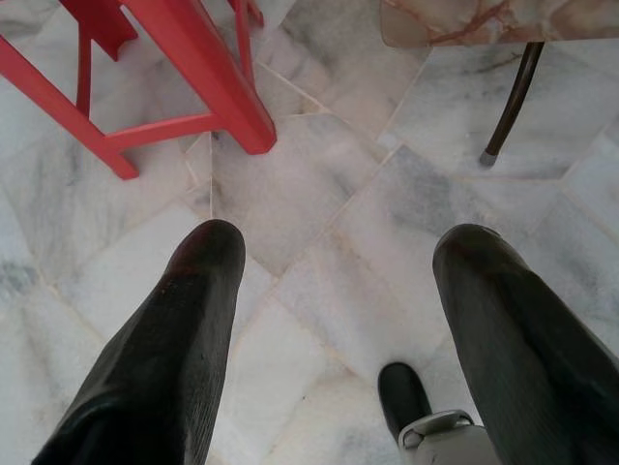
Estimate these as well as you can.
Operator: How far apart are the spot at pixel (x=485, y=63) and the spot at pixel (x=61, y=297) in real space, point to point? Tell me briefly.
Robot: Best guess: 36.2 inches.
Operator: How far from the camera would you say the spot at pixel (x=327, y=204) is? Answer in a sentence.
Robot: That's 27.9 inches.
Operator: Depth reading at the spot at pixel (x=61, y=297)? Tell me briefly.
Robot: Around 29.8 inches.
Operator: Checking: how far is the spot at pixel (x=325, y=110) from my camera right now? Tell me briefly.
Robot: Around 29.8 inches.
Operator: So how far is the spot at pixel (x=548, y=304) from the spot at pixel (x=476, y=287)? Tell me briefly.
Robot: 0.6 inches
